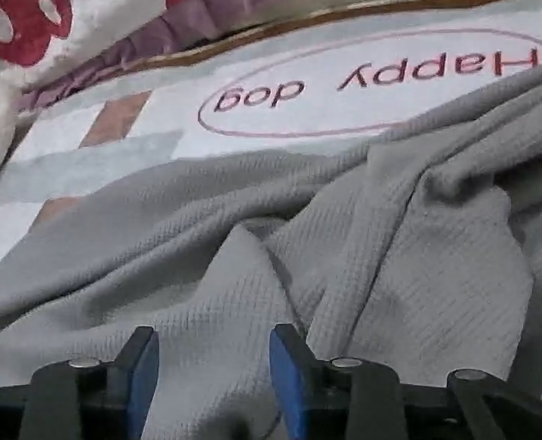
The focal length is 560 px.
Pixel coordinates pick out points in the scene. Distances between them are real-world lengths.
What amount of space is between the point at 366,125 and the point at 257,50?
16.7 centimetres

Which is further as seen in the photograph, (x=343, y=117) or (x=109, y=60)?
(x=109, y=60)

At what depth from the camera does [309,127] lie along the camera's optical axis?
38.5 centimetres

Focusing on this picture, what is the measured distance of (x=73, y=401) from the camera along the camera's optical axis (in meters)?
0.08

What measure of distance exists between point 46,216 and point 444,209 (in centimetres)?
39.8

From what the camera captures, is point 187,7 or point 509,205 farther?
point 187,7

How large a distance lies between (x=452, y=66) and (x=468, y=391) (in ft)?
1.01

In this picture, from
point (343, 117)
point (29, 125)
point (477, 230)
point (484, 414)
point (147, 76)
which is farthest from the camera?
point (29, 125)

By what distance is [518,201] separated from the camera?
18.8cm

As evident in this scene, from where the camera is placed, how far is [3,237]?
1.644 ft

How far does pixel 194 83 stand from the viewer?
49.8 cm

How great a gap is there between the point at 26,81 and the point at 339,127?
48.1cm

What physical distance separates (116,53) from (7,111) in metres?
0.15

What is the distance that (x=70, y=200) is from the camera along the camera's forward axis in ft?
1.58

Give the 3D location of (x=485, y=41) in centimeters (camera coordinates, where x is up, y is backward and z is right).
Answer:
(11.9, -35.2, 14.8)

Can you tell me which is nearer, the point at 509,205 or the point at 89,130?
the point at 509,205

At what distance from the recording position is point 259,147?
0.40m

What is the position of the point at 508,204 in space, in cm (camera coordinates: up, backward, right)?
(0.5, -17.9, 8.0)

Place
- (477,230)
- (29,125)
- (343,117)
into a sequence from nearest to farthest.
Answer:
1. (477,230)
2. (343,117)
3. (29,125)

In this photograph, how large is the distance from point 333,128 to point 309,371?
11.26 inches

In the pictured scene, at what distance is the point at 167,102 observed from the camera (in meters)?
0.50

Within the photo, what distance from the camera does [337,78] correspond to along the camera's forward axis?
40.3 centimetres

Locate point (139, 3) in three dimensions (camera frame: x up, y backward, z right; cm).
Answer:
(21.1, -51.2, -12.5)
